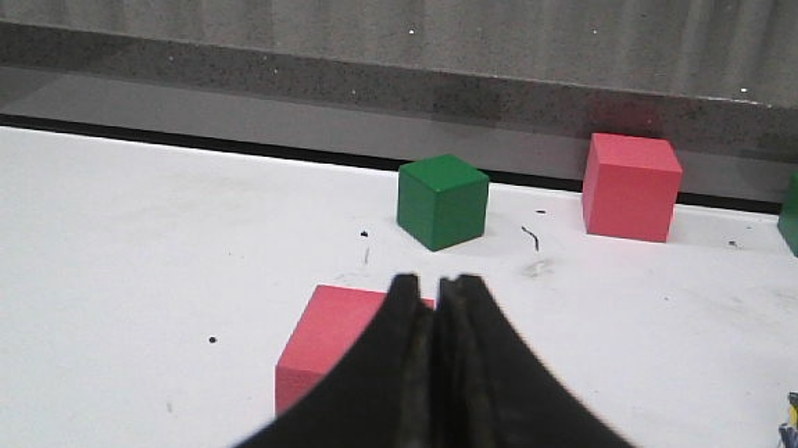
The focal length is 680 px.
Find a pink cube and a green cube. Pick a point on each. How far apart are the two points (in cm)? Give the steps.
Pink cube: pixel (633, 172), depth ≈ 49.5 cm
Green cube: pixel (442, 192), depth ≈ 46.4 cm
Offset across the image ≈ 14.0 cm
Depth offset = 49.5 - 46.4 = 3.1 cm
Total distance = sqrt(offset across the image^2 + depth offset^2) = sqrt(14.0^2 + 3.1^2) = 14.3 cm
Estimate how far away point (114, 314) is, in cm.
39.7
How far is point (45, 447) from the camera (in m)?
0.309
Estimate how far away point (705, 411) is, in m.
0.363
